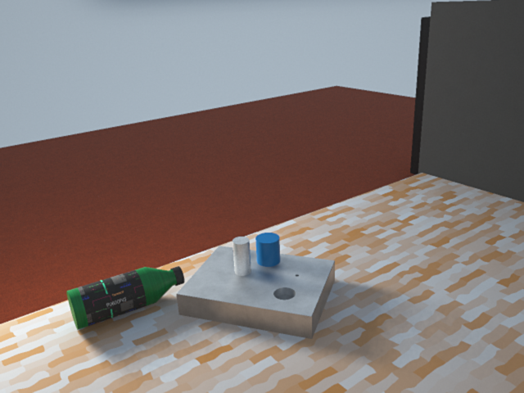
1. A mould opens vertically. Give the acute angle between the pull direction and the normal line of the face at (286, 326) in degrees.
90
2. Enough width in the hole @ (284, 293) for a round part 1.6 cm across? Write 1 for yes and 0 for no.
1
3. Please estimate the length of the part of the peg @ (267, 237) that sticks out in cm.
4.3
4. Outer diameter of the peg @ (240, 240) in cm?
2.7
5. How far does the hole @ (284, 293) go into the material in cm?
1.3
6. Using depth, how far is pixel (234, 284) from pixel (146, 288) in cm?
13.4
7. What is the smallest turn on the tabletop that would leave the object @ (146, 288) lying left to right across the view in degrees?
31
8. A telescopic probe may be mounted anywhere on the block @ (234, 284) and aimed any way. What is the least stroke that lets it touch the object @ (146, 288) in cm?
1.5
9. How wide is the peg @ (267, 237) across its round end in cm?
3.9
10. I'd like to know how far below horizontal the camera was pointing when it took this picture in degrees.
22
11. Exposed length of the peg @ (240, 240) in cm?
5.7
